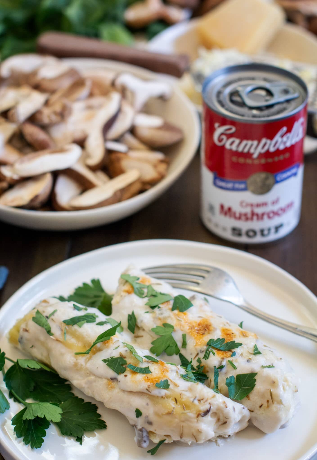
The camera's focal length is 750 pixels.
Query: Can you estimate how wide the campbell's soup can actually is? A rough figure will do. Say it as you would aloud.
Result: six centimetres
Query: I'd like to know the distance between the cremini mushroom slice at (101,130) and the wooden utensil handle at (109,52). A rough figure will do. Say it as you would aloud.
Result: thirteen centimetres
Query: Estimate the actual length of the cremini mushroom slice at (101,130). A rough figure will do. Say it as you would aloud.
Result: six centimetres
